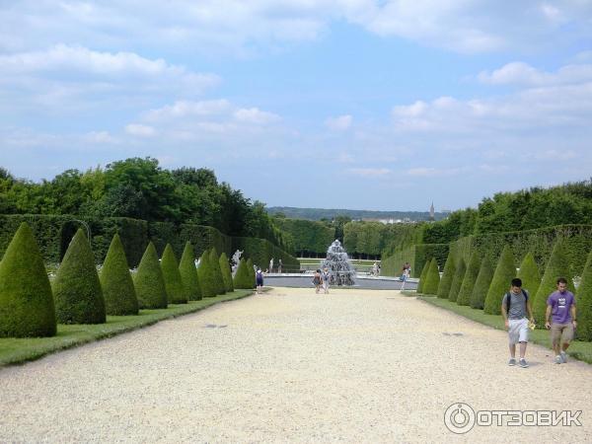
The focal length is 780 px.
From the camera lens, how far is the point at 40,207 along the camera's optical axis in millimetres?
62219

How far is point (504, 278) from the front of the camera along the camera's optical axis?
23031 mm

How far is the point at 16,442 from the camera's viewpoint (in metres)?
6.93

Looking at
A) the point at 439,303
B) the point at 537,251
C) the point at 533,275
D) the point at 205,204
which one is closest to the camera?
the point at 533,275

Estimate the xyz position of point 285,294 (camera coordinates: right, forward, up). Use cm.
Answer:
(-52, 3912, -363)

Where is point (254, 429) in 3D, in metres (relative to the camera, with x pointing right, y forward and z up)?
(-0.41, 7.70, -2.05)

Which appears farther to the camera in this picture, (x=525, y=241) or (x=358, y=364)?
(x=525, y=241)

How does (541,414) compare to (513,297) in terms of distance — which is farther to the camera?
(513,297)

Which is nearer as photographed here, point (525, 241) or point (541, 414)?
point (541, 414)

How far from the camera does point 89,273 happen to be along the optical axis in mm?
17375

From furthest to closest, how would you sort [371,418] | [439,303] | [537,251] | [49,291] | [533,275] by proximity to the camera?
[537,251] → [439,303] → [533,275] → [49,291] → [371,418]

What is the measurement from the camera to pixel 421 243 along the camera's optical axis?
76.0 meters

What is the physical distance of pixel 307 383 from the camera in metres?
10.5

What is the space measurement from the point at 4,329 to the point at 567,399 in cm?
994

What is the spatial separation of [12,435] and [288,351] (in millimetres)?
7366

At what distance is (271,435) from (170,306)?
1824 cm

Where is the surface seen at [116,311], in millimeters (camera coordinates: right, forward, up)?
(-4679, 20406, -2333)

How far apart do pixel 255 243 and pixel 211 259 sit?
41.6 meters

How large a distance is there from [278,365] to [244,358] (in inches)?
37.9

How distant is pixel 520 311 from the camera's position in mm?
12578

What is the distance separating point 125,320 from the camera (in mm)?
18969

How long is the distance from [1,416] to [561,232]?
34.8 metres

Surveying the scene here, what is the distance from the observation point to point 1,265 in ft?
48.7
